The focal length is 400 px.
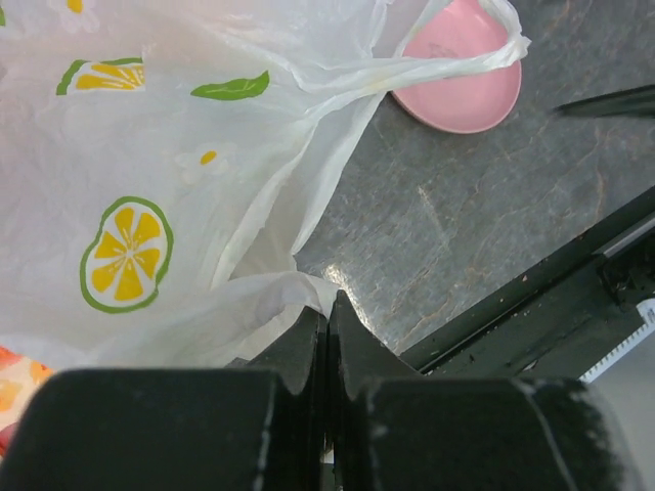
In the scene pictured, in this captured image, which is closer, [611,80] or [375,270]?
[375,270]

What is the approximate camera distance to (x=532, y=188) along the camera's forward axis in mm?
522

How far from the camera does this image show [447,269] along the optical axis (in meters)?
0.471

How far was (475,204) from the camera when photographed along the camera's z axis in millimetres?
493

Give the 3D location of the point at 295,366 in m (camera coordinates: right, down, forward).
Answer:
(-0.008, 0.024, 0.080)

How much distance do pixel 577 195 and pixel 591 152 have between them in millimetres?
72

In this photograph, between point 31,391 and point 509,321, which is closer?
point 31,391

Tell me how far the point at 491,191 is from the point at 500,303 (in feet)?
0.456

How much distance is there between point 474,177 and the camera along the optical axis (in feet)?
1.631

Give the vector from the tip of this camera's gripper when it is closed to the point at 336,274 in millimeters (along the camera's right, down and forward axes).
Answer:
(5, 11, 282)

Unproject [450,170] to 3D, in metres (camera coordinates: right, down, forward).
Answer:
(0.143, -0.093, 0.488)

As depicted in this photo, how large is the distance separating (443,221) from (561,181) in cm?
19.6

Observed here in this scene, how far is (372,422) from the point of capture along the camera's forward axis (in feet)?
0.108

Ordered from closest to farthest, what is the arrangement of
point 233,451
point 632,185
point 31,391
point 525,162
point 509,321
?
point 233,451, point 31,391, point 509,321, point 525,162, point 632,185

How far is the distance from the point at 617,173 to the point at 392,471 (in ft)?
2.249

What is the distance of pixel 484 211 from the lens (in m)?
0.495

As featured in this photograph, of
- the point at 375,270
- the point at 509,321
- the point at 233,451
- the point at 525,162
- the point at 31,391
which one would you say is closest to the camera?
the point at 233,451

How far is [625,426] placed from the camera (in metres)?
0.515

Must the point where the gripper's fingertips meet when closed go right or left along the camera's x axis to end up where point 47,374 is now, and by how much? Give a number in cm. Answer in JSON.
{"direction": "left", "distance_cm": 23.2}

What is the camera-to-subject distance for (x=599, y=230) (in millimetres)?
551

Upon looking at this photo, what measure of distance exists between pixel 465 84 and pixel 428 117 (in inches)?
3.26

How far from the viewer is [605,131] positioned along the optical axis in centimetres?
57.3

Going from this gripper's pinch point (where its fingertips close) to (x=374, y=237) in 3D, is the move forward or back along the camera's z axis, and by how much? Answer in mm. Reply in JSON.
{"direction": "forward", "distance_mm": 299}

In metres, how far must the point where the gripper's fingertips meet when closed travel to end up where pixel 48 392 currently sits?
0.118

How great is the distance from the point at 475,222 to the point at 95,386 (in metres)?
0.498

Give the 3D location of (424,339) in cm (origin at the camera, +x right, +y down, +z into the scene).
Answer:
(10.3, 10.4, 45.4)

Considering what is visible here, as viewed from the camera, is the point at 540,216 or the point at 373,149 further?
the point at 540,216
